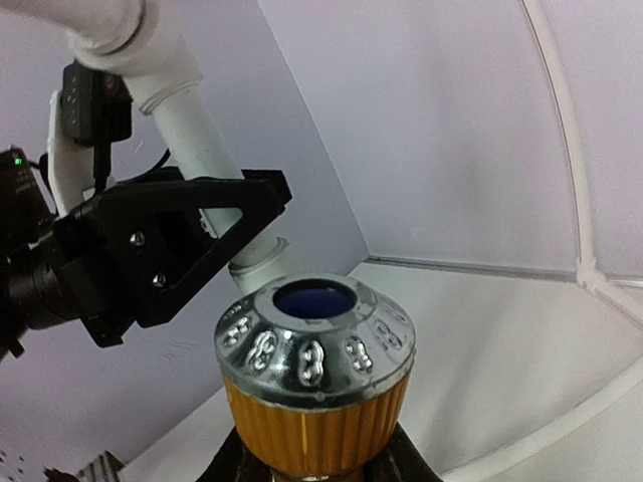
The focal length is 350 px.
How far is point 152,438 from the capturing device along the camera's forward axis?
541 mm

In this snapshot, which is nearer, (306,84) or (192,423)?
(192,423)

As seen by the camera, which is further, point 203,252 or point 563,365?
point 563,365

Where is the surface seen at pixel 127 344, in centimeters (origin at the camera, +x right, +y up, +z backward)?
(-32.4, -17.9, -52.3)

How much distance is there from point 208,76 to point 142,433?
0.696 m

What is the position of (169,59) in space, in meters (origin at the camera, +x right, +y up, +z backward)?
(-0.059, 0.074, -0.120)

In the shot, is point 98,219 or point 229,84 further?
point 229,84

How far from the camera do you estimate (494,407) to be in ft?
1.140

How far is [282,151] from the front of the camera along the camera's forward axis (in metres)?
0.710

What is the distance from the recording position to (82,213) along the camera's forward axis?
13.1 cm

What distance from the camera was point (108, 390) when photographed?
497 millimetres

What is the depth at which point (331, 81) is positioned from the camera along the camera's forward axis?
65.5cm

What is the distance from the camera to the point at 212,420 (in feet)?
1.760

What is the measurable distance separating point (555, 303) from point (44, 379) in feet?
2.730

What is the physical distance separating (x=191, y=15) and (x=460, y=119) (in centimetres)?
55.2

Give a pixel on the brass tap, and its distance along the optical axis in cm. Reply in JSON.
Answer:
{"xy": [314, 402], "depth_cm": 5.1}

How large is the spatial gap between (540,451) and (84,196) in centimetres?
45.0

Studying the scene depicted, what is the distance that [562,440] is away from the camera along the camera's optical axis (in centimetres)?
26.2
